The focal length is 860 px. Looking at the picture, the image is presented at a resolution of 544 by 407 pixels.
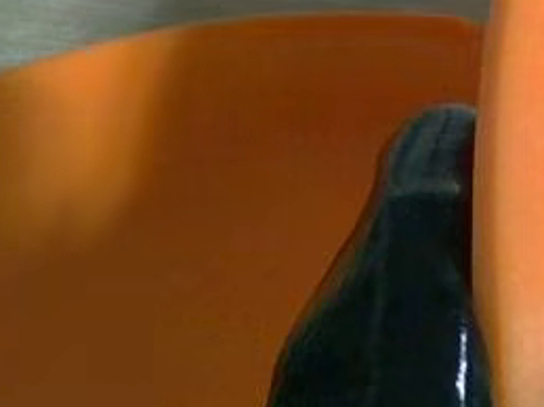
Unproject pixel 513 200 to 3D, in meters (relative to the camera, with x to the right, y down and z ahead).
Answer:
(0.018, 0.000, 0.063)

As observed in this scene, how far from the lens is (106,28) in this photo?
27.3 centimetres

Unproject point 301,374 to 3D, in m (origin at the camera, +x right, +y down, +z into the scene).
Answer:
(0.002, 0.012, 0.062)

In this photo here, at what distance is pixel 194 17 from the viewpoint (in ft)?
0.908

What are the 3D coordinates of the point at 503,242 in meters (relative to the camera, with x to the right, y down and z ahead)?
(0.017, 0.003, 0.062)

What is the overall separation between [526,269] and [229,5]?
0.770 feet

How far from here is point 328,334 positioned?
6.3 cm

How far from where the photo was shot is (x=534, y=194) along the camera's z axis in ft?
0.208

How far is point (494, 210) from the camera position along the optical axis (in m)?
0.063

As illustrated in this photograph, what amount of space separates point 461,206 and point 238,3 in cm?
22.9

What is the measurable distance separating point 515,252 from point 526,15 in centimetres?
2.1

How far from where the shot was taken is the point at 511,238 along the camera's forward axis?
0.204 ft

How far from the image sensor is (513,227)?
0.204 feet

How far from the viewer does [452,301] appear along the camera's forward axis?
0.200 feet

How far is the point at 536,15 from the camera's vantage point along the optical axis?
0.223ft
